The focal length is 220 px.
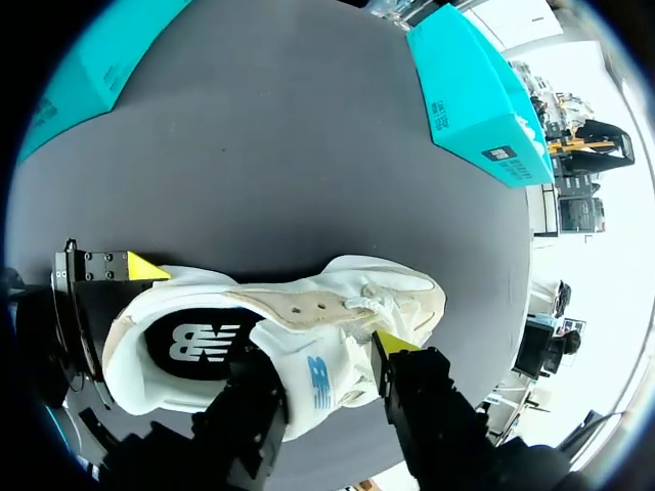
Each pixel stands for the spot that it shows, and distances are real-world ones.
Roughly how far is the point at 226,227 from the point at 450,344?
370 millimetres

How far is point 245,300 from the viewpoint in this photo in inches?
3.80

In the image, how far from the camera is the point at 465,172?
12.34 inches

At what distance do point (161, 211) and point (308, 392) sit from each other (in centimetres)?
18.0

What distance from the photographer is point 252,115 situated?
165 mm

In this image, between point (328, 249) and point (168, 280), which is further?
point (328, 249)

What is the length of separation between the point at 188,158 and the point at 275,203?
96mm

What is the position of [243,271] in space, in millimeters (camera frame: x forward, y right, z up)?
(172, -86, -17)

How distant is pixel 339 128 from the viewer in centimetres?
20.6

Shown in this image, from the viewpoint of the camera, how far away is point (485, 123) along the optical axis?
19.0 centimetres

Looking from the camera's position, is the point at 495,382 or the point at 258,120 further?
the point at 495,382

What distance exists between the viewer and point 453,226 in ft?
0.97

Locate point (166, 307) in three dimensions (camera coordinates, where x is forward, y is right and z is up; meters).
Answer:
(0.086, -0.096, -0.030)

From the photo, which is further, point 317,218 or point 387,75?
point 387,75

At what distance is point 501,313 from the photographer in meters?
0.42

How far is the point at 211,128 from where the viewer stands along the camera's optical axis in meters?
0.15

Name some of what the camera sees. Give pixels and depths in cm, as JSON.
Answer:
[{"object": "white tongue", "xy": [312, 387], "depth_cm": 8.4}, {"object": "black insole", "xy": [195, 343], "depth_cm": 12.0}]

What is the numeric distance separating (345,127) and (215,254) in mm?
185
